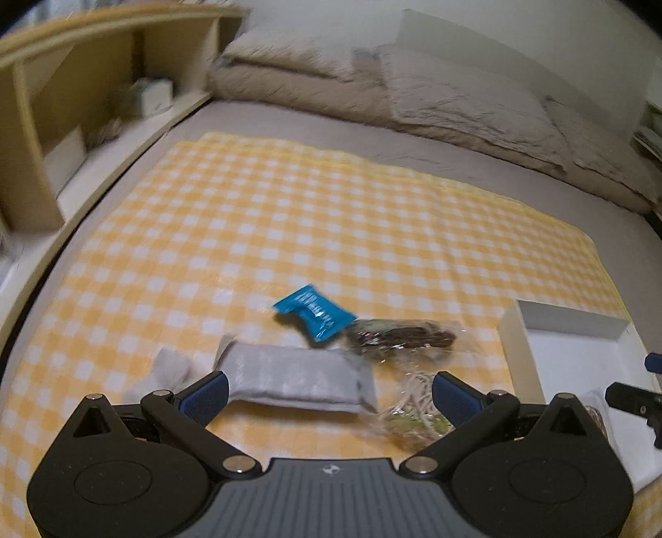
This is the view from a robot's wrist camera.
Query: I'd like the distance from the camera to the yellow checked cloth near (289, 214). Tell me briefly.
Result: Looking through the camera, the yellow checked cloth near (289, 214) is about 16.8 in away.
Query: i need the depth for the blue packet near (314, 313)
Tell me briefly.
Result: Relative to the camera, the blue packet near (314, 313) sits at a depth of 11.6 in.
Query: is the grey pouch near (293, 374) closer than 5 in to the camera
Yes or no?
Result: no
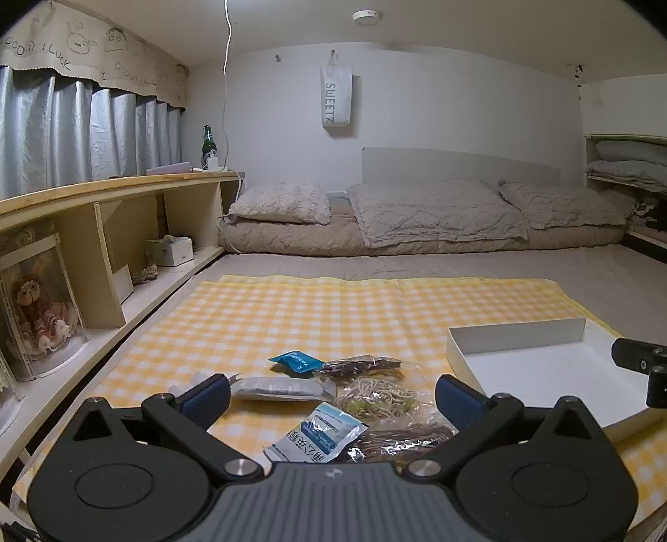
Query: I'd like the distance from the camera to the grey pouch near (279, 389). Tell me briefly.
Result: Looking through the camera, the grey pouch near (279, 389) is about 14.2 in away.
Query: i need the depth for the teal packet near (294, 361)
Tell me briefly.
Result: Relative to the camera, the teal packet near (294, 361) sits at a depth of 17.6 in.
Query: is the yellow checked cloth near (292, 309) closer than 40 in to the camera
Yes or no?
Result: yes
